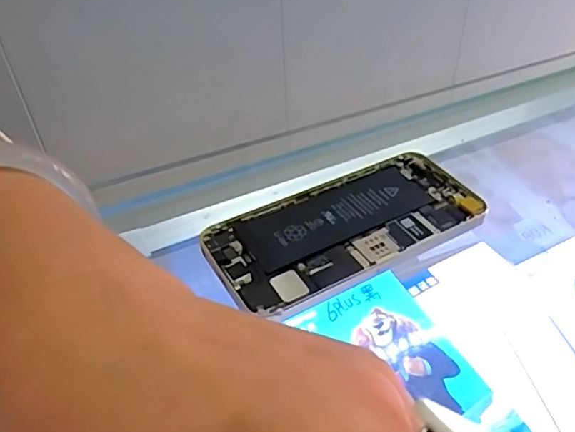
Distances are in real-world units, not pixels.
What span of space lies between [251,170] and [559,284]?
1.135 feet

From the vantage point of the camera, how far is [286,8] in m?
1.47

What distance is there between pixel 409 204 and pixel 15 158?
15.9 centimetres

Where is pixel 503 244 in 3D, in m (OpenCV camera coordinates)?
(0.212, 0.028, 0.500)

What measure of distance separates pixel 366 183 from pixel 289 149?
0.183 ft

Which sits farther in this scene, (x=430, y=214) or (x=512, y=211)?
(x=512, y=211)

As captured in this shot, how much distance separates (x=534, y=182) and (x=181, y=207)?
0.48 metres

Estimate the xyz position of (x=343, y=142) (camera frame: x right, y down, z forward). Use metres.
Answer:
(0.032, -0.041, 0.299)

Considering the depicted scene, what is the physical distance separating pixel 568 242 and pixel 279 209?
1.301 ft

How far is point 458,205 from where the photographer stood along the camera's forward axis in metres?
0.24

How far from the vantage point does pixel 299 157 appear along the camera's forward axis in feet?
0.95

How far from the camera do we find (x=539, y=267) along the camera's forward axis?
488mm

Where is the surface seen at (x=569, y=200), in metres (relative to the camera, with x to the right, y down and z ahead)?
(0.327, -0.018, 0.585)

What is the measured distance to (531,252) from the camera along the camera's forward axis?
50.2cm

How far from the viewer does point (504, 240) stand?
19.83 inches

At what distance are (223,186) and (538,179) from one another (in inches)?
18.67

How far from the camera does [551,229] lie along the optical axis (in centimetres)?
53.1

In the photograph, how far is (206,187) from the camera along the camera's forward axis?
273mm

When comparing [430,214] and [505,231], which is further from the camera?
[505,231]

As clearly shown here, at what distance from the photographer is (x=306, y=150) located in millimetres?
293
